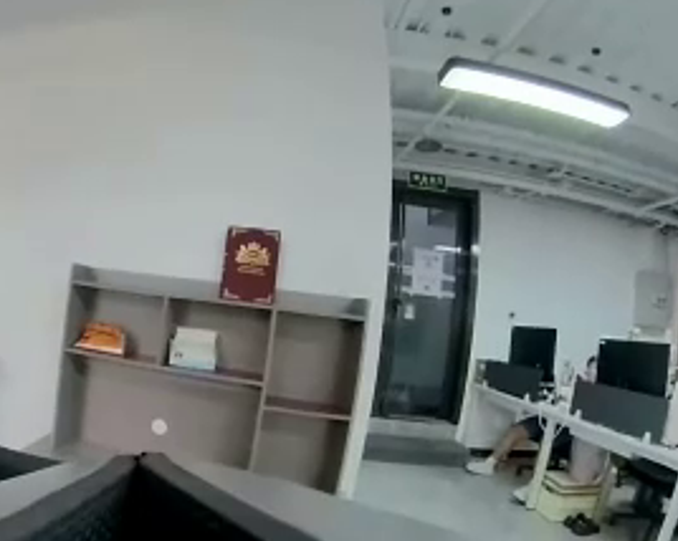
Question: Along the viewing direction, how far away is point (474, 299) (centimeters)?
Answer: 420.9 centimeters

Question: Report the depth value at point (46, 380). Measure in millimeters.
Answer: 1004 millimeters

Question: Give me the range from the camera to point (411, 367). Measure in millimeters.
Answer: 4111 millimeters

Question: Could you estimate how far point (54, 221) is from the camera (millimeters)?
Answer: 1049 millimeters

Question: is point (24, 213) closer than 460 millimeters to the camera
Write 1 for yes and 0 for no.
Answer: 0

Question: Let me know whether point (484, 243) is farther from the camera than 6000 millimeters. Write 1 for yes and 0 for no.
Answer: 0

